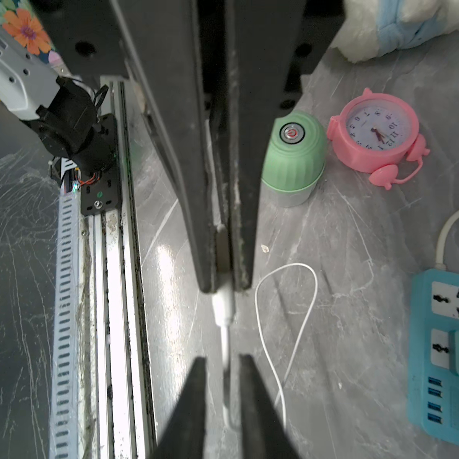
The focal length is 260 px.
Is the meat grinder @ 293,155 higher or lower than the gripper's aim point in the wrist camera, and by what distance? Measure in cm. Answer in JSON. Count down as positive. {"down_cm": -2.1}
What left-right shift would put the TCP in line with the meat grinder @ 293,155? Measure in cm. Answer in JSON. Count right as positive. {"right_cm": 8.7}
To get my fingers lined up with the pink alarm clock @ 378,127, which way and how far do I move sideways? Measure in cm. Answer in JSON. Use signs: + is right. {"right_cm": 23.3}
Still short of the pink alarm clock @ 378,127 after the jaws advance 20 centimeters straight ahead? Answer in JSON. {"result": true}
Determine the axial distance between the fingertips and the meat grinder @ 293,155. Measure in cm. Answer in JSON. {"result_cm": 23.4}
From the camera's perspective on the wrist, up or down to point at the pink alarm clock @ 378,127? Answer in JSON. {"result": "up"}
